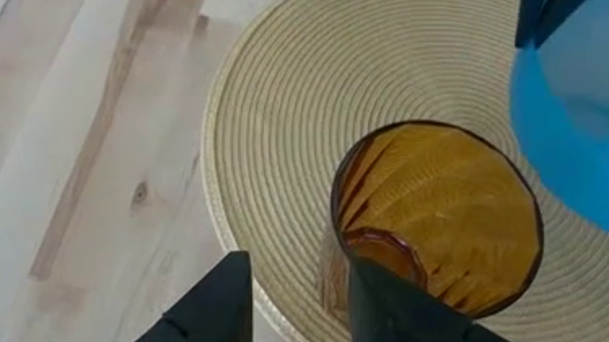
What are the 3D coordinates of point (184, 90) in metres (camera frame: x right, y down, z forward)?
(-0.096, -0.064, 0.417)

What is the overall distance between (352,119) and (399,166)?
14.8 centimetres

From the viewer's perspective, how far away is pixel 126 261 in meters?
0.34

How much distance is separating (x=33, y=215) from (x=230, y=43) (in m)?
0.21

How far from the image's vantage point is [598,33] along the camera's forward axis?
1.191ft

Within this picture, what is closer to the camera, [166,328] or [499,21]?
[166,328]

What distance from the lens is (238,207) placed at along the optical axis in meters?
0.37

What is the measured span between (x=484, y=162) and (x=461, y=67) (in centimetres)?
21.9

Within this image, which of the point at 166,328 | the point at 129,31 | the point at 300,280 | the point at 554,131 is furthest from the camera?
the point at 129,31

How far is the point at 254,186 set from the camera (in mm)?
385

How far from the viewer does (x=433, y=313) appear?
0.264 ft

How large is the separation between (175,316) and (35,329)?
11.42 inches

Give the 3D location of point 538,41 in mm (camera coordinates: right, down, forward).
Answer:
(121, -67, 286)

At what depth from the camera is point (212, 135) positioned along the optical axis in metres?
0.40

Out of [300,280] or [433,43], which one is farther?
[433,43]

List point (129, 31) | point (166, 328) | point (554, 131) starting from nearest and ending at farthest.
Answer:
point (166, 328), point (554, 131), point (129, 31)

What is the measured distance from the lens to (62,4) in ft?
1.44

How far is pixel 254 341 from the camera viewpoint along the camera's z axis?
332 millimetres

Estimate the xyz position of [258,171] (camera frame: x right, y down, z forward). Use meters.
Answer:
(-0.035, 0.001, 0.391)

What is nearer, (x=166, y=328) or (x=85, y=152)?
(x=166, y=328)

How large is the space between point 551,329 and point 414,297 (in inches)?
12.02

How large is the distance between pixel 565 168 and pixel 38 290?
32.0 cm

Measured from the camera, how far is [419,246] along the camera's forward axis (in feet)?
1.02
